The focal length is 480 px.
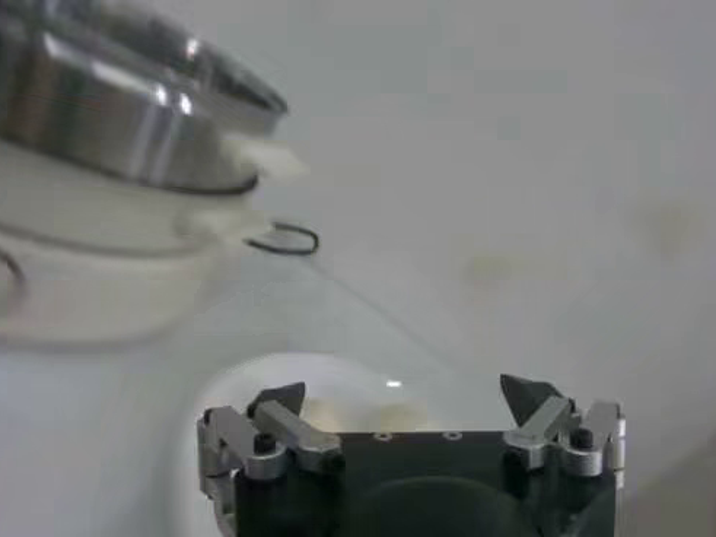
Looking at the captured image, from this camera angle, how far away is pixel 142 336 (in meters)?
0.379

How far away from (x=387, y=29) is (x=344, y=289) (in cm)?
33.8

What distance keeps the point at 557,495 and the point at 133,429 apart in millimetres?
282

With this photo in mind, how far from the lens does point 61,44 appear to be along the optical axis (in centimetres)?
31.8

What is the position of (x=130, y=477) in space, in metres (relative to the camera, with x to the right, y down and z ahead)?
(-0.141, 0.130, 0.302)

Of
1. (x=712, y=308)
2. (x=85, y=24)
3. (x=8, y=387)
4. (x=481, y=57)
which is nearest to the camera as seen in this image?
(x=8, y=387)

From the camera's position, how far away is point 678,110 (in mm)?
527

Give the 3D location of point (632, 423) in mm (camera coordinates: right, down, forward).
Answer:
(346, 196, 580)

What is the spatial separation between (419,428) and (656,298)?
0.325 metres

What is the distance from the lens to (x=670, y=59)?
526 mm

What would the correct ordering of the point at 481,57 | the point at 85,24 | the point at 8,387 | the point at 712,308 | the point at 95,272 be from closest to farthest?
1. the point at 8,387
2. the point at 85,24
3. the point at 95,272
4. the point at 712,308
5. the point at 481,57

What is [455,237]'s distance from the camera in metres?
0.644

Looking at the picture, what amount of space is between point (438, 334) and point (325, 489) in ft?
1.776

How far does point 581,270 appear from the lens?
584 millimetres

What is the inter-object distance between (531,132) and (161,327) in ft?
1.574

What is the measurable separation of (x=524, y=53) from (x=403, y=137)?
0.597 ft

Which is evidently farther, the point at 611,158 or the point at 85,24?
the point at 611,158

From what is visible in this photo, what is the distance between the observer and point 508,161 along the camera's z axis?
61.0 cm

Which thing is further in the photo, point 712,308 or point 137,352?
point 712,308

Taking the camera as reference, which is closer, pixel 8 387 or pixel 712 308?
pixel 8 387

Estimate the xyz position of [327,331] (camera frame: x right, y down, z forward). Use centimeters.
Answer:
(-3.5, 7.5, 57.3)

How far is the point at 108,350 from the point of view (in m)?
0.351

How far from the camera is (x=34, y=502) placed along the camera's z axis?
10.17 inches
